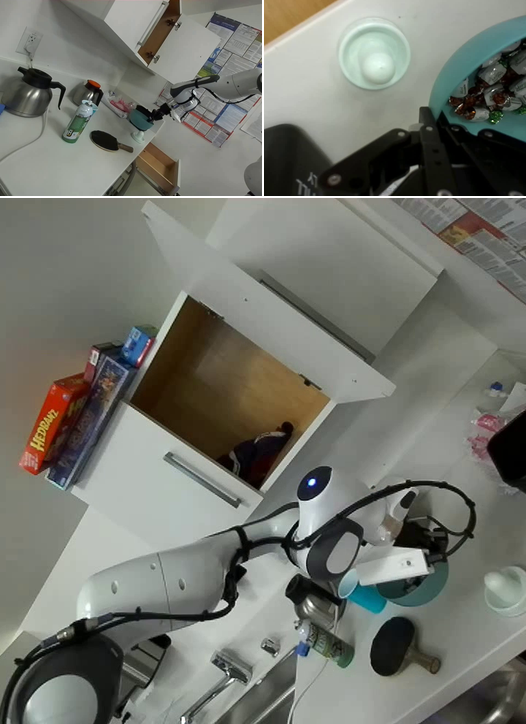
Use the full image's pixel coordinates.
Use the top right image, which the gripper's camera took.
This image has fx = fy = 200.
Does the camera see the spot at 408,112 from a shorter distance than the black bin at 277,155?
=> no
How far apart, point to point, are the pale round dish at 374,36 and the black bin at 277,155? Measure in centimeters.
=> about 20.7 cm
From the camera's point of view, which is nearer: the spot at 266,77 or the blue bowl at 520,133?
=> the blue bowl at 520,133
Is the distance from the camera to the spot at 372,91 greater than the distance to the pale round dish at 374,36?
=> yes
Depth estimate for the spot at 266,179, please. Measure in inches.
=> about 9.4 in
